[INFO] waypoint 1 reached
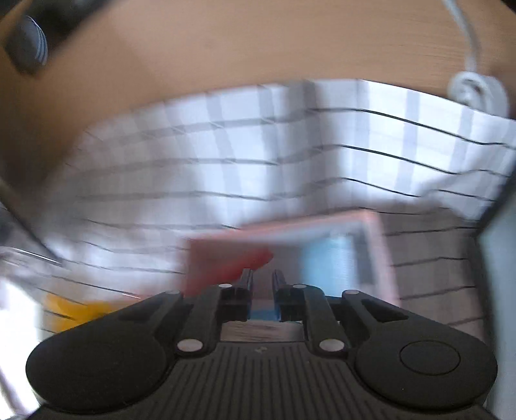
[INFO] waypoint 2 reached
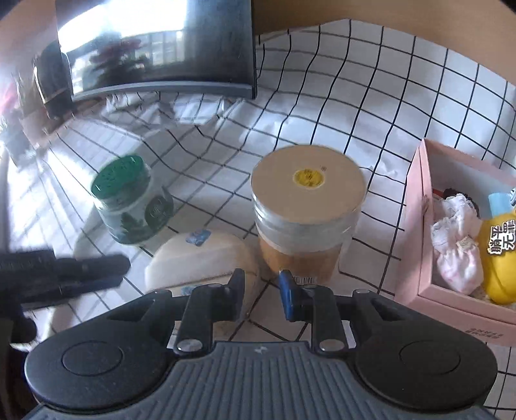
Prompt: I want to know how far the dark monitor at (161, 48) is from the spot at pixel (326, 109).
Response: 27.1 centimetres

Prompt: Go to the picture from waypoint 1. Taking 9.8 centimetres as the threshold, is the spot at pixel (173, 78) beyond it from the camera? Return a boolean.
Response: True

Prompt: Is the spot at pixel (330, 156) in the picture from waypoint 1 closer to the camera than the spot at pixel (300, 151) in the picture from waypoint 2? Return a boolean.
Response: False

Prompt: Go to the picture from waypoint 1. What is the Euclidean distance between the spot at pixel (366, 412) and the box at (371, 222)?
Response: 18.7 centimetres

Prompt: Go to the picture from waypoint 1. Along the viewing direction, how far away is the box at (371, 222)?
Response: 20.1 centimetres

